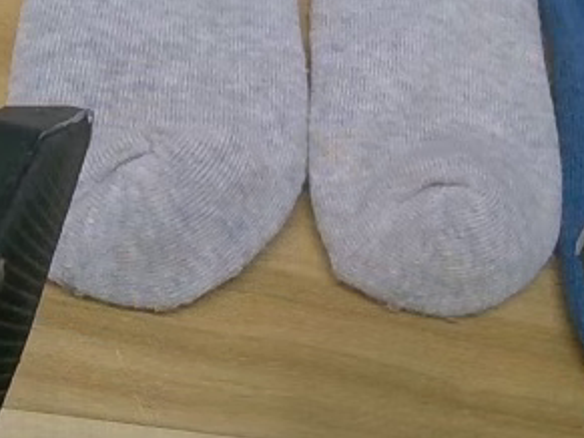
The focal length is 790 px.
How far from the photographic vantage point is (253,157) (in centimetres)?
21.7

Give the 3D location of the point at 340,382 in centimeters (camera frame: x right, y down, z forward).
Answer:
(1.2, 4.1, 20.5)

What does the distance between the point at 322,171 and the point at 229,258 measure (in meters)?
0.038

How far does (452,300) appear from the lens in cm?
21.3

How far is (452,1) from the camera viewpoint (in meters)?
0.262

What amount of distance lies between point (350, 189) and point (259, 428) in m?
0.068

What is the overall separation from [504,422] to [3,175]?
0.547 feet

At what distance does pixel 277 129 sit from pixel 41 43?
0.229ft

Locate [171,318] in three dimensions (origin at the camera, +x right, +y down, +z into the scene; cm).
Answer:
(-3.1, 2.5, 20.7)

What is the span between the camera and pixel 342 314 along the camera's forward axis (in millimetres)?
213

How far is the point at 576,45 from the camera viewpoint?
0.266 metres

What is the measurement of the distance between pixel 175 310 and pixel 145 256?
1.8 centimetres

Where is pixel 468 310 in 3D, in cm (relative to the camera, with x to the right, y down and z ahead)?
(4.7, 2.4, 21.5)

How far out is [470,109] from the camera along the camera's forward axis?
0.240m

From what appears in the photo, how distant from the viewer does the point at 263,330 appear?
208 millimetres

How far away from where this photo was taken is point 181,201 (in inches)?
8.09

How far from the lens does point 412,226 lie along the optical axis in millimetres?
217

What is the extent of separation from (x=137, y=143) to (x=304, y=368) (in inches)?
2.87
